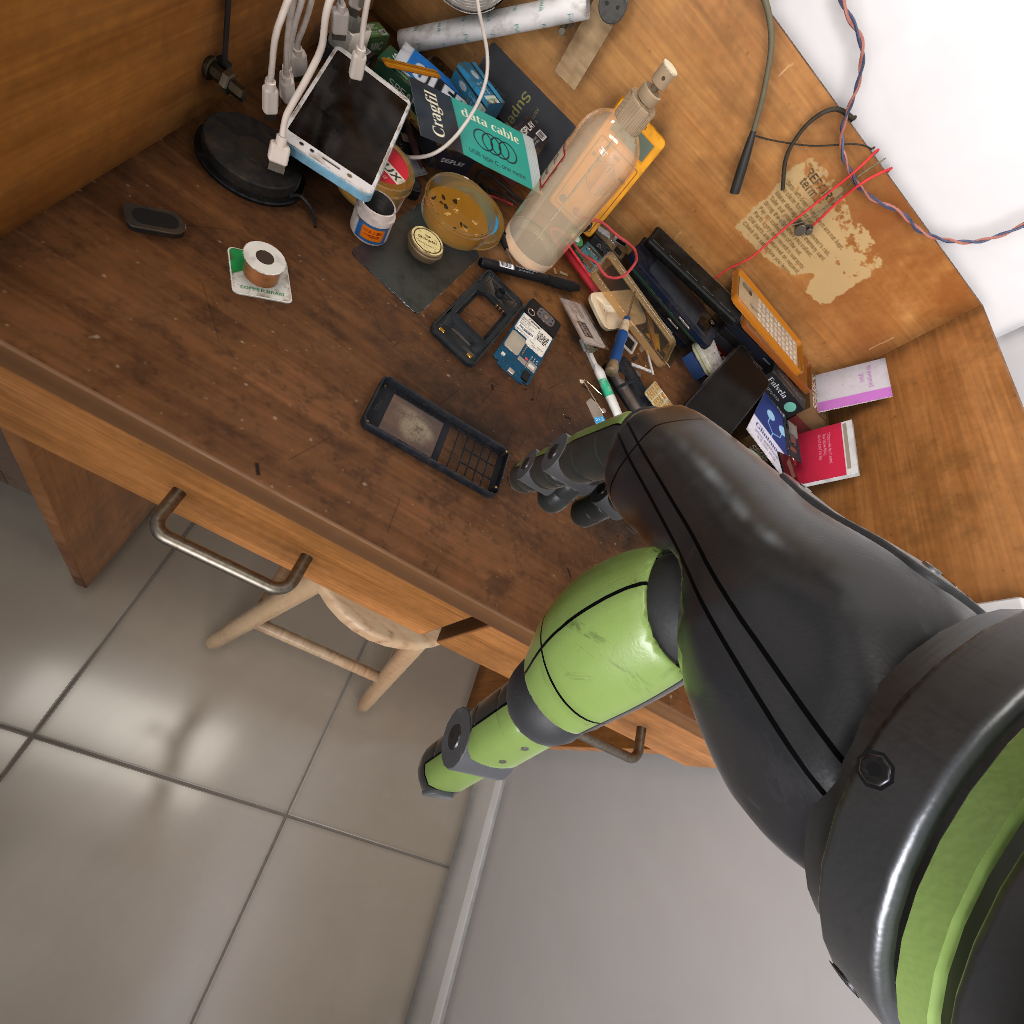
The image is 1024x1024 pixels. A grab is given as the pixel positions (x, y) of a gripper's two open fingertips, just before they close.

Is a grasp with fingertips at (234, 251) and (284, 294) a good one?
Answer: Yes

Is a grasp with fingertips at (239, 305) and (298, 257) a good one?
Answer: Yes

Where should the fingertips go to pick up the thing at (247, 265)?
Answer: [[223, 257], [294, 286]]

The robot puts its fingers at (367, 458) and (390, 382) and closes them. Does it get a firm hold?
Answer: No

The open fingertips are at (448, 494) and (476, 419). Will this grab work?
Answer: Yes

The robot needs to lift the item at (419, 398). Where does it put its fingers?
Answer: [[424, 476], [451, 408]]

